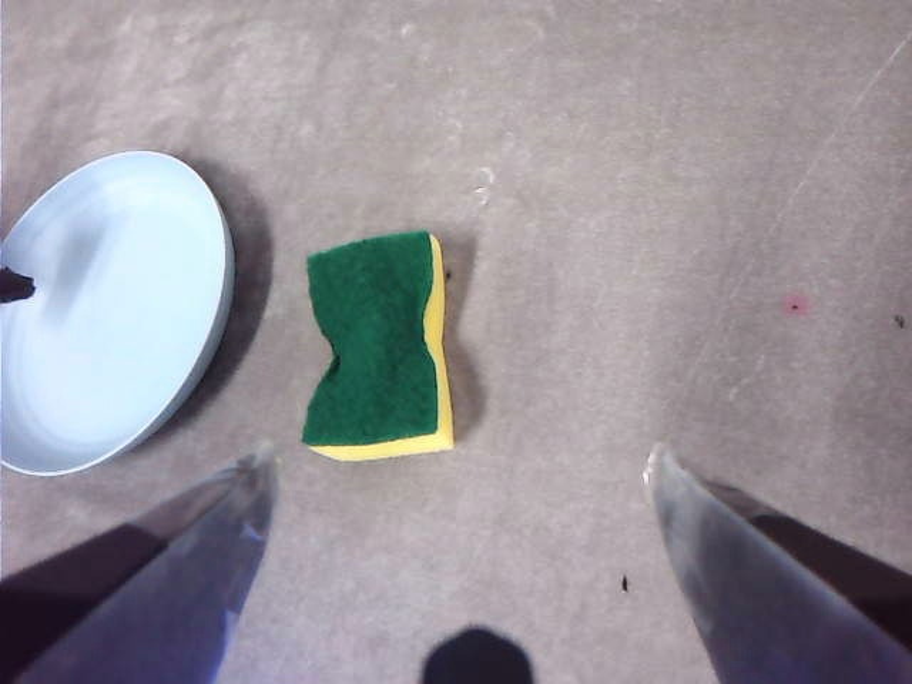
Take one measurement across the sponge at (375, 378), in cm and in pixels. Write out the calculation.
Real size: about 10.4 cm
Opposite edges: (369, 238), (379, 457)
Size in pixels = sqrt((379 - 369)^2 + (457 - 238)^2) = 219 px
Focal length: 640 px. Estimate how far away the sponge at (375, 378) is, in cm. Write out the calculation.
Depth = focal length * real size / size in pixels = 640 * 10.4 / 219 = 30.4 cm
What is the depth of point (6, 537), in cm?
38.0
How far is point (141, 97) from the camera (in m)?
0.457
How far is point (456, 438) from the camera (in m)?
0.301
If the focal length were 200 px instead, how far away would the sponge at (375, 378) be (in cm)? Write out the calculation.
Depth = focal length * real size / size in pixels = 200 * 10.4 / 219 = 9.5 cm
